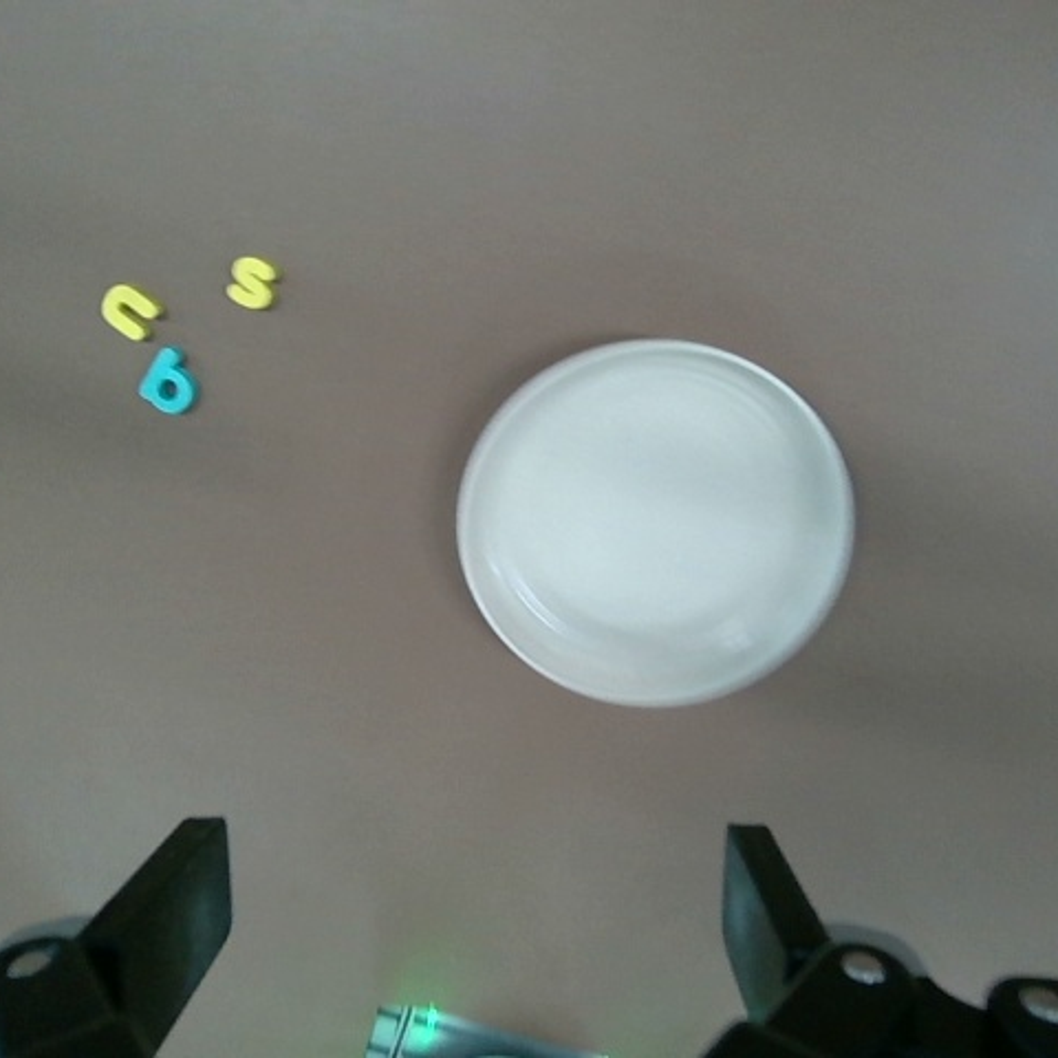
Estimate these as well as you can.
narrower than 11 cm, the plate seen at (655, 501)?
no

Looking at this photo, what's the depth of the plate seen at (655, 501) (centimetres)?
approx. 45.1 cm

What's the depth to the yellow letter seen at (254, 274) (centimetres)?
approx. 42.0 cm

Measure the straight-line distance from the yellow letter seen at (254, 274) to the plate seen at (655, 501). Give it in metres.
approx. 0.233 m

